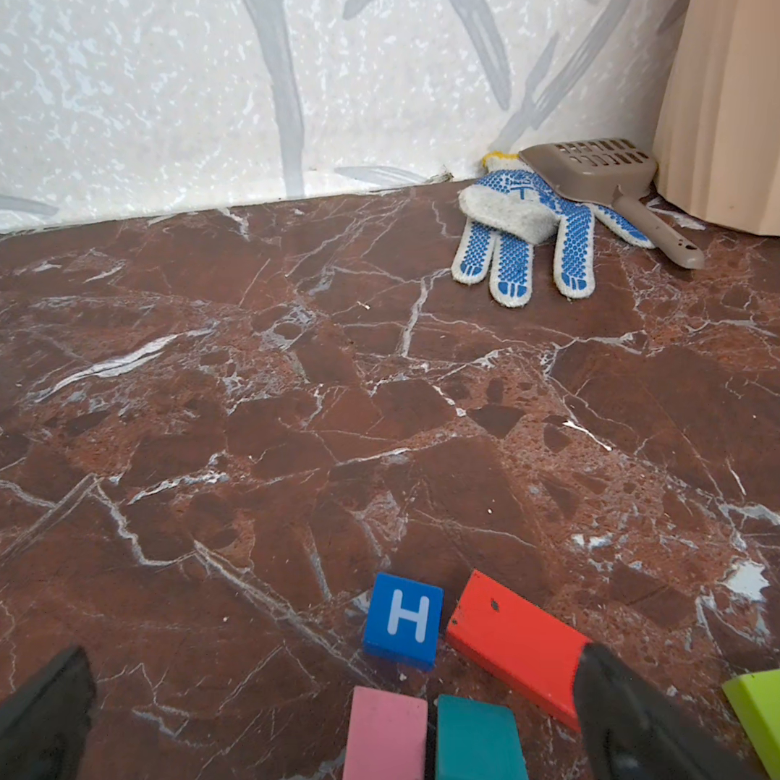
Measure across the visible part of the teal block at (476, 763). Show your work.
Physical size: about 3.2 cm
Opposite edges: (435, 763), (524, 763)
Apparent size = 524 - 435 = 89 px
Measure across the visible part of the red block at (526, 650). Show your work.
Physical size: about 3.2 cm
Opposite edges: (505, 681), (551, 615)
Apparent size = sqrt((551 - 505)^2 + (681 - 615)^2) = 80 px
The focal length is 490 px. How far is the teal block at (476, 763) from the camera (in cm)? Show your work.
Depth = focal length * physical size / apparent size = 490 * 3.2 / 89 = 17.6 cm
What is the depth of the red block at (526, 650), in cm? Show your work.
Depth = focal length * physical size / apparent size = 490 * 3.2 / 80 = 19.6 cm
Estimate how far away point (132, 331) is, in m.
0.36
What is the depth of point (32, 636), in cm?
23.0
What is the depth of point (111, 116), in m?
0.45
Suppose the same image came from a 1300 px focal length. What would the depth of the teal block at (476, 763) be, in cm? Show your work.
Depth = focal length * physical size / apparent size = 1300 * 3.2 / 89 = 46.7 cm
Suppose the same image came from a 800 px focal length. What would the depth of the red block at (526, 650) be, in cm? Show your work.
Depth = focal length * physical size / apparent size = 800 * 3.2 / 80 = 32.0 cm
